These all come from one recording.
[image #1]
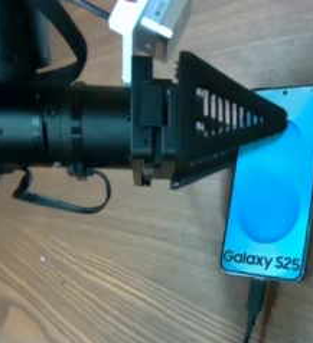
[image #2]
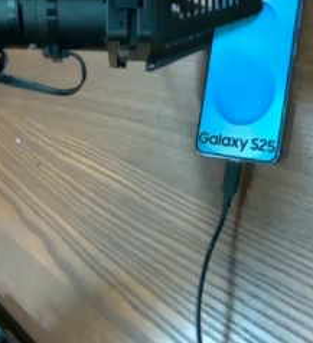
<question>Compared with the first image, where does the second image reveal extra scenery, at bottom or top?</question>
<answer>bottom</answer>
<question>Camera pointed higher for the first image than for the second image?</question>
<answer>yes</answer>
